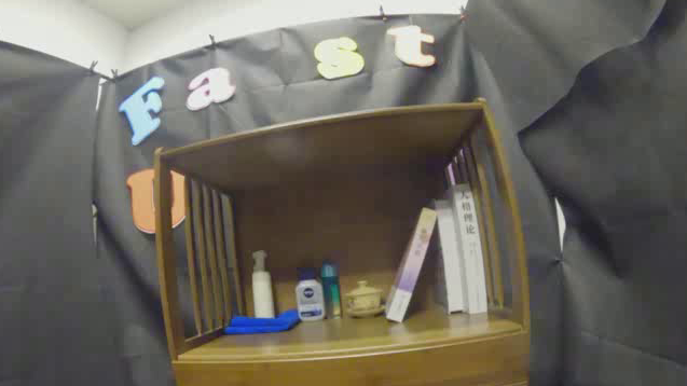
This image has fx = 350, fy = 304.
What's the distance to the point at [74, 51] from the camera position? Report lengths in m. Roughly is fine. Tell me briefly.
Looks like 1.3 m.
What's the distance to the point at [315, 92] from the camera position? Report lengths in m. Roughly is fine. Tell me briefly.
Looks like 1.4 m.
What's the distance to the point at [477, 155] from the camera position? Report lengths in m. Roughly is fine. Tell me briefly.
Looks like 0.6 m.
